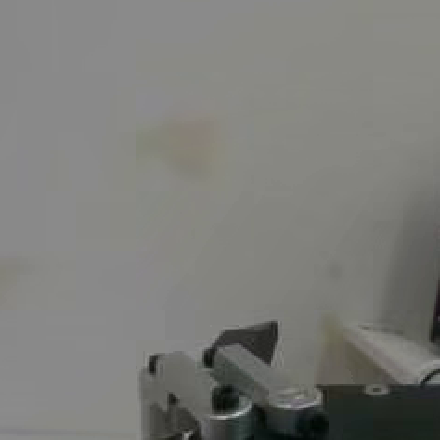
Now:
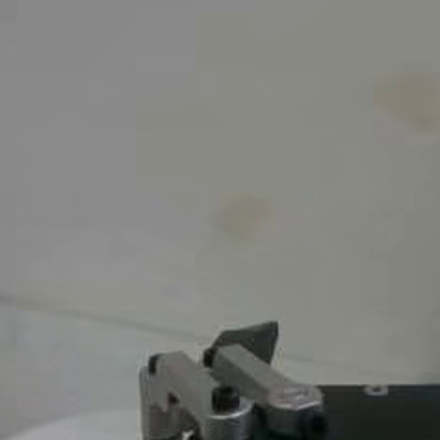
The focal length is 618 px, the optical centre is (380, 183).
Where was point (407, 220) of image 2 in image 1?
[183, 270]
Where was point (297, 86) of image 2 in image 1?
[48, 134]
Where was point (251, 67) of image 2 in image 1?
out of view
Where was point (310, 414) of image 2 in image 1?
on the gripper
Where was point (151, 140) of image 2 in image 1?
out of view
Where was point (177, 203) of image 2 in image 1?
out of view
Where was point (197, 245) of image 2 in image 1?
out of view
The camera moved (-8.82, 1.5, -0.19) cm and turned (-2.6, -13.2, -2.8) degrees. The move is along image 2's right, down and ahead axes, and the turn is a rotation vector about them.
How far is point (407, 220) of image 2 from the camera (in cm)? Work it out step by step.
In image 1: (183, 270)
Lens distortion: small
With the camera's turn undone = (183, 270) rotated by (2.6, 13.2, 2.8) degrees = (329, 232)
Shift in x = 329 - 407 = -78 px
Pixels from centre = 329 - 380 = -51 px
Depth = (focal length * move right - pixels from centre * move ahead) / shift = (618 * (-8.82) - (-51) * (-0.19)) / (-78) = (-5450.76 - 9.69) / (-78) = -5460.45 / (-78) = 70.0 cm
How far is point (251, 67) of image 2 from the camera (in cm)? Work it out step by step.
In image 1: out of view, so can't triangulate
Depth ~ 64.1 cm
